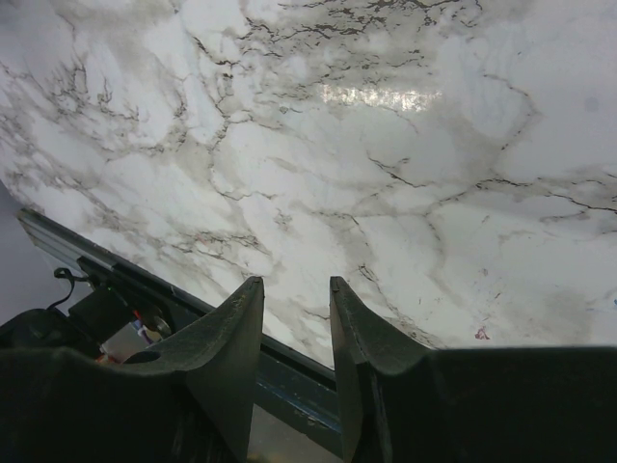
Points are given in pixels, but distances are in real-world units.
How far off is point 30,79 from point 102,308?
10.97 inches

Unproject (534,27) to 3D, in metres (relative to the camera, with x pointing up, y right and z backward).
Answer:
(0.064, 0.069, -0.116)

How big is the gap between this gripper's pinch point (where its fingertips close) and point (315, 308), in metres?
0.130

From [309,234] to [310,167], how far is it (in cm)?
4.8

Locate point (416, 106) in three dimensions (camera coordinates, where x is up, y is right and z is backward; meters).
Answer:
(0.051, 0.042, -0.151)

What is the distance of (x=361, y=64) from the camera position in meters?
0.154

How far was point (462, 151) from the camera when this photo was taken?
151 millimetres

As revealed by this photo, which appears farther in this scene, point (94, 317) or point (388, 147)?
point (94, 317)

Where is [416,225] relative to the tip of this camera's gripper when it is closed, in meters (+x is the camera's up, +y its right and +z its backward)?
(0.024, 0.057, -0.034)

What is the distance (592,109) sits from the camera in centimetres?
11.9

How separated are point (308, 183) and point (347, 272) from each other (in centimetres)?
6.1

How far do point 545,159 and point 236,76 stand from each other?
0.482 ft

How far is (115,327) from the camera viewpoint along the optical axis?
495mm

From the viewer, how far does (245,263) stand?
0.295 m

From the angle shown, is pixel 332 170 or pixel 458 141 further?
pixel 332 170

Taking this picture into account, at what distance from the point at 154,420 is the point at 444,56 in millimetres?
140

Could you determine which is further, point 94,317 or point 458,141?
point 94,317

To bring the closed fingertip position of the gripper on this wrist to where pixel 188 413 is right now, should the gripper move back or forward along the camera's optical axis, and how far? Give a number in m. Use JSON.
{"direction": "back", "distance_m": 0.090}

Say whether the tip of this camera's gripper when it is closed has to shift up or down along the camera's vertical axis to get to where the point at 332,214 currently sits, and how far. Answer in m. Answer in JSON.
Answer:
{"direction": "up", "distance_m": 0.030}

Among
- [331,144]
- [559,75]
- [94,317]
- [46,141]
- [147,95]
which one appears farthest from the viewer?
[94,317]

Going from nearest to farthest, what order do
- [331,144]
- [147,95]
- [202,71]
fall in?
[331,144] < [202,71] < [147,95]

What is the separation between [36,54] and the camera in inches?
11.76

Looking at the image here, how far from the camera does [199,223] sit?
0.987 feet

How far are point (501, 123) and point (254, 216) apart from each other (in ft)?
0.527

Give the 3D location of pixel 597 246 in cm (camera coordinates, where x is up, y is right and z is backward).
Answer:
(-0.5, 10.8, -14.1)

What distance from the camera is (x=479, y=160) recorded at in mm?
149

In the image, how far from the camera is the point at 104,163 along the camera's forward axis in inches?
13.35
